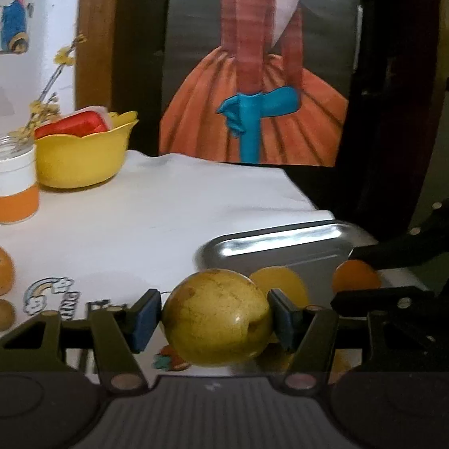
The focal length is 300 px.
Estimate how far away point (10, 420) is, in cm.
3.6
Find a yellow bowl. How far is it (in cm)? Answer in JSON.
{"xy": [83, 154], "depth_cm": 38.2}
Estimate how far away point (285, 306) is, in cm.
12.8
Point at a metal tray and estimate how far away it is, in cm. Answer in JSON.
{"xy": [283, 240], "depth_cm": 33.7}
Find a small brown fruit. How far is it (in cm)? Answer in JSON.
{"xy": [0, 314], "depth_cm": 18.4}
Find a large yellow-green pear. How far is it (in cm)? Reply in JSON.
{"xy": [217, 316], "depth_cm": 12.6}
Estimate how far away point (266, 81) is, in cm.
77.8
